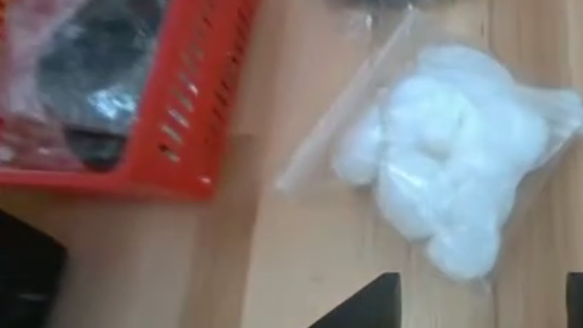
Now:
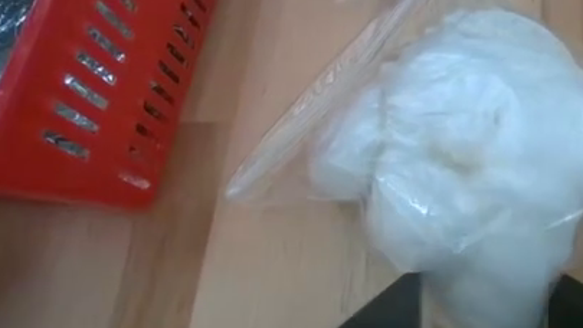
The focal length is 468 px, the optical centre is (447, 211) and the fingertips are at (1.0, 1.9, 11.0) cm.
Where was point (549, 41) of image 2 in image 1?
[493, 66]
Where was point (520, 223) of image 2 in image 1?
[479, 189]
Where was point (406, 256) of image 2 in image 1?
[406, 220]
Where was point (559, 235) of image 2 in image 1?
[502, 194]
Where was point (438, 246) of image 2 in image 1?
[428, 210]
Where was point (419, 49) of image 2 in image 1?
[403, 77]
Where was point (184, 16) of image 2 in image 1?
[230, 59]
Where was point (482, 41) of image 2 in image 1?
[447, 69]
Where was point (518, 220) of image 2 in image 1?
[478, 188]
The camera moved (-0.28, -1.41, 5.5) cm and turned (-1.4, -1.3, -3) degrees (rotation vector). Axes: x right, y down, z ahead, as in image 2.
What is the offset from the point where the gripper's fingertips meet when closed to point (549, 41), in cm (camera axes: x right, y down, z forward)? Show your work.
Same point in image 1: (493, 66)
Lens distortion: small
With the camera's turn undone = (493, 66) rotated by (1.4, 1.3, 3) degrees = (512, 56)
Disparity in x = 512 - 549 = -37 px
Pixels from centre = 512 - 447 = 65 px
Depth = (focal length * move right - pixels from centre * move ahead) / disparity = (468 * (-0.28) - 65 * 5.5) / (-37) = (-131.04 - 357.5) / (-37) = -488.54 / (-37) = 13.2 cm
Right of the camera = (x - centre x) * depth / focal length = (549 - 447) * 13.2 / 468 = 2.9 cm
Down from the camera = (y - centre y) * depth / focal length = (41 - 211) * 13.2 / 468 = -4.8 cm
Offset = (right, down, depth) - fingertips = (2.9, -4.8, 13.2) - (1.0, 1.9, 11.0) = (1.9, -6.7, 2.2) cm
Between the fingers? no
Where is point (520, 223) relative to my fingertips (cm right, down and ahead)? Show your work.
Same point in image 1: (479, 189)
Lens distortion: small
With the camera's turn undone = (479, 189) rotated by (1.4, 1.3, 3) degrees = (491, 179)
Disparity in y = 179 - 223 = -44 px
Pixels from centre = 179 - 211 = -32 px
Depth = (focal length * move down - pixels from centre * move ahead) / disparity = (468 * (-1.41) - (-32) * 5.5) / (-44) = (-659.88 - (-176)) / (-44) = -483.88 / (-44) = 11.0 cm
Right of the camera = (x - centre x) * depth / focal length = (520 - 447) * 11.0 / 468 = 1.7 cm
Down from the camera = (y - centre y) * depth / focal length = (223 - 211) * 11.0 / 468 = 0.3 cm
Offset = (right, down, depth) - fingertips = (1.7, 0.3, 11.0) - (1.0, 1.9, 11.0) = (0.7, -1.6, 0.0) cm
Between the fingers? maybe
